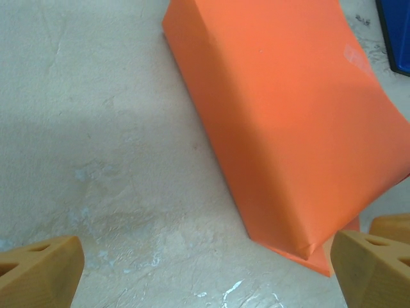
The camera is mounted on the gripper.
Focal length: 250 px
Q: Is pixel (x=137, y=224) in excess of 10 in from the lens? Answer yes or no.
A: No
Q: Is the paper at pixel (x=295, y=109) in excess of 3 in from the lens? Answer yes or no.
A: Yes
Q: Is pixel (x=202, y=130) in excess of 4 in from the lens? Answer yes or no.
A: Yes
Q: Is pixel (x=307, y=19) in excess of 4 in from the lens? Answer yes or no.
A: Yes
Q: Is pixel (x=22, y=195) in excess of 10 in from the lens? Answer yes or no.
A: No
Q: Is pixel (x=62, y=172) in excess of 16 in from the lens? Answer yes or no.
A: No
